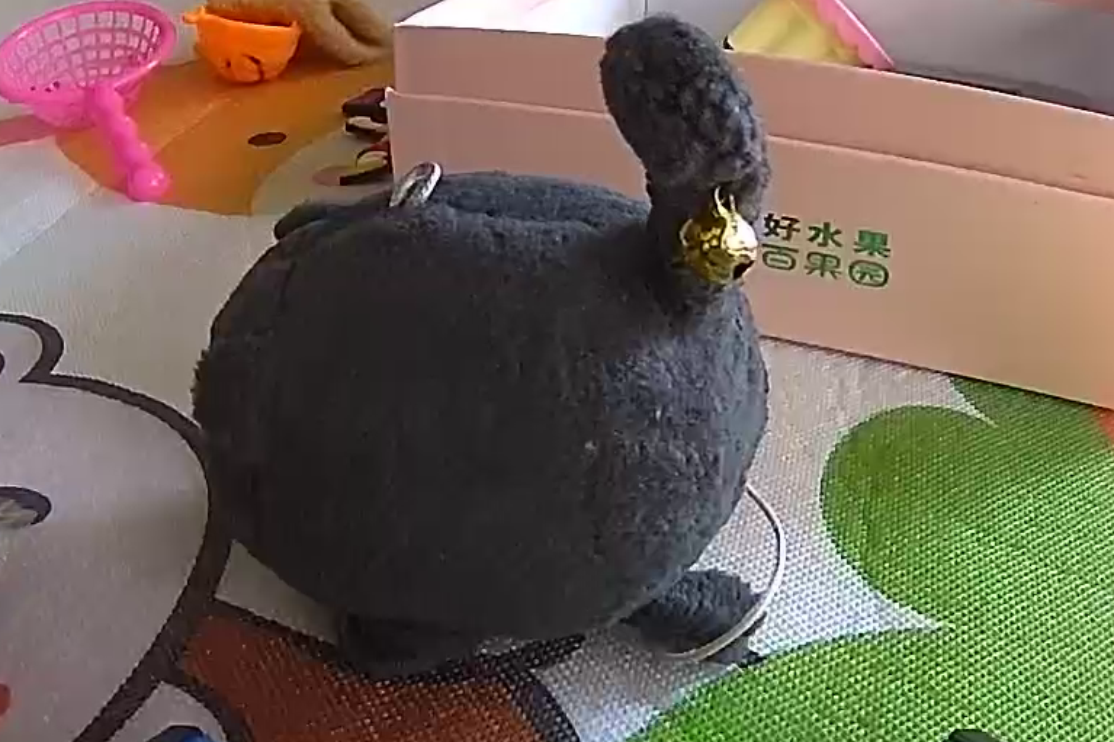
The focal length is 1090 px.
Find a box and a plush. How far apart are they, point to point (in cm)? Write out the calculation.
Box: pixel (1029, 218), depth ≈ 21.2 cm
Plush: pixel (480, 414), depth ≈ 14.2 cm
Gap in the image plane ≈ 11.9 cm
Depth gap = 21.2 - 14.2 = 7.0 cm
Total distance = √(gap in the image plane² + depth gap²) = √(11.9² + 7.0²) = 13.8 cm
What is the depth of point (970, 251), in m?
0.22
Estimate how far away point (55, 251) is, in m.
0.31
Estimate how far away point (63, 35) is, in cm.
41.2
